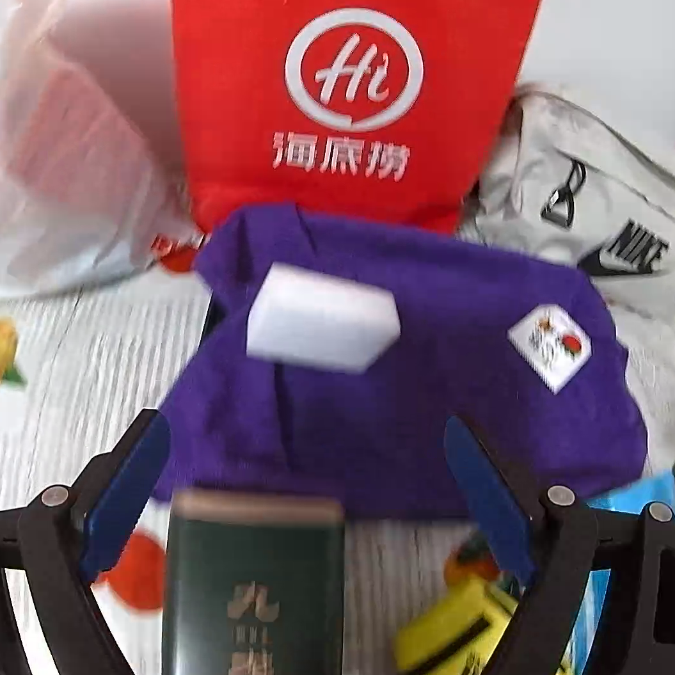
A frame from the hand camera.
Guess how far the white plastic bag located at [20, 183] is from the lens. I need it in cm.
16.1 cm
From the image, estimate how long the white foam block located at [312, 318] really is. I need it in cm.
8.9 cm
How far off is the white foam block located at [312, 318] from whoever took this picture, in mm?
216 mm
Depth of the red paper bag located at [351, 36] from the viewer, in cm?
18.8 cm
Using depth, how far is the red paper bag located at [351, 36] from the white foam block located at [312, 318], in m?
0.168 m
